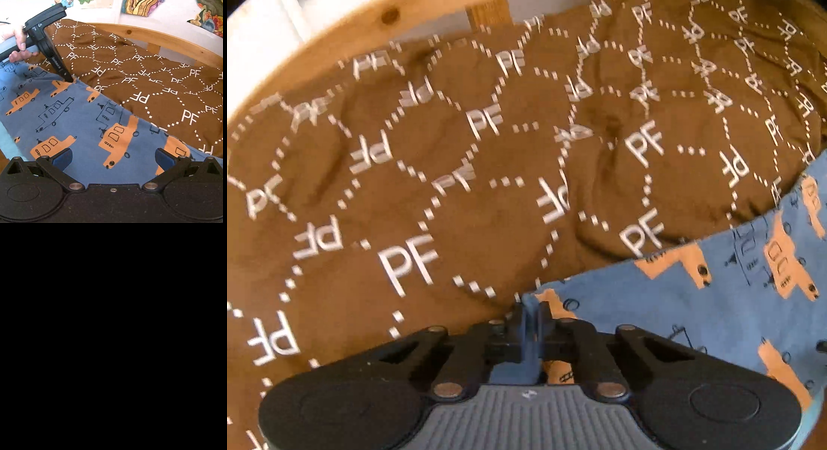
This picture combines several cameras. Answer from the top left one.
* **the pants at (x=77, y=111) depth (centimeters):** 23.0
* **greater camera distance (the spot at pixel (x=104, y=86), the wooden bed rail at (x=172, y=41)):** wooden bed rail at (x=172, y=41)
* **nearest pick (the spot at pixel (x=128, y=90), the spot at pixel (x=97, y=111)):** spot at pixel (x=97, y=111)
